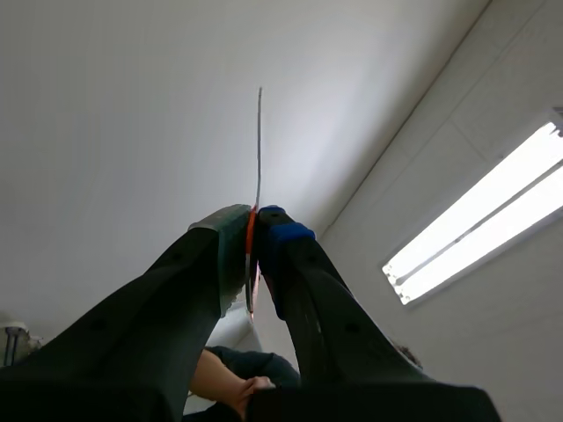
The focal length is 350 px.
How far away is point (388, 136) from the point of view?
176.3 centimetres

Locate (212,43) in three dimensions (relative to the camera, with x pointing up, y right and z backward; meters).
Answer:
(0.493, -0.222, -1.018)

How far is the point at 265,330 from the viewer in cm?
243.2

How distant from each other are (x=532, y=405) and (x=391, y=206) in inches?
41.36

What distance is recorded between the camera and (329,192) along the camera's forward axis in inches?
77.95

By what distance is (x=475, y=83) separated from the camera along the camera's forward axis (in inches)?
52.83

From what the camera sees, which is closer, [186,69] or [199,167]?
[186,69]

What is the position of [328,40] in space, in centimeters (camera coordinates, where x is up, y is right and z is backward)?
(58.0, 14.2, -117.3)

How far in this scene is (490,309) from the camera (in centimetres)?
147.7

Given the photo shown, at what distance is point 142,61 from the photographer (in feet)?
3.176

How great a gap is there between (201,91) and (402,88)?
0.892 m

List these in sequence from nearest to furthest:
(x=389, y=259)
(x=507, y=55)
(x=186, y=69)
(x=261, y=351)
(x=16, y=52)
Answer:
(x=16, y=52), (x=186, y=69), (x=507, y=55), (x=389, y=259), (x=261, y=351)

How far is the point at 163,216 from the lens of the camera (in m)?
1.544

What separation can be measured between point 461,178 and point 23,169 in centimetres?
162.9

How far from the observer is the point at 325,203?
2.078 meters

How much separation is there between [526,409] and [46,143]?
6.852 feet

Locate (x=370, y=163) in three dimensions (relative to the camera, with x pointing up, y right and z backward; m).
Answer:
(0.249, 0.462, -1.901)

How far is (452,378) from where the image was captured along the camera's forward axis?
1.757 meters

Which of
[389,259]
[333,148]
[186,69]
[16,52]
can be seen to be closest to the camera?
[16,52]

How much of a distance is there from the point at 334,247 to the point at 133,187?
1.449 m

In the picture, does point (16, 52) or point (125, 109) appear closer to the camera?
point (16, 52)

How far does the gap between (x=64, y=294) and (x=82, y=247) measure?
0.405 metres

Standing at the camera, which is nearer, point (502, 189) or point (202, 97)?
point (202, 97)
